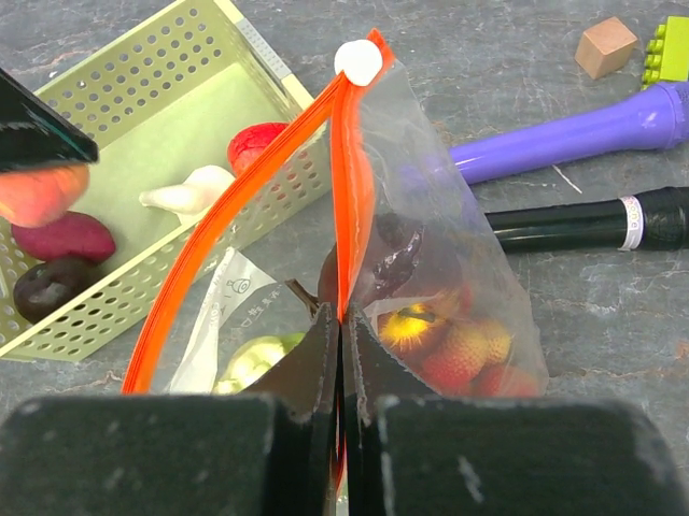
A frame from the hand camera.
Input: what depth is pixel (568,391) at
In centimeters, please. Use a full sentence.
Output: The estimated depth of pixel (568,391) from the camera is 31.3 centimeters.
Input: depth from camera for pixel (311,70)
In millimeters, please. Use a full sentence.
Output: The camera is separated from pixel (311,70) by 458 millimeters.
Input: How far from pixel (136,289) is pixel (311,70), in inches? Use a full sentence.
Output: Pixel (311,70) and pixel (136,289) are 10.5 inches apart.
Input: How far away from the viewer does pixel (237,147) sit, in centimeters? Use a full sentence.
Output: From where the picture was taken, pixel (237,147) is about 36.4 centimeters away.
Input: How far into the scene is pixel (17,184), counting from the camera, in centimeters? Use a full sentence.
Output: From where the picture was taken, pixel (17,184) is about 25.9 centimeters away.
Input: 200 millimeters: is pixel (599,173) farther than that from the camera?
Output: Yes
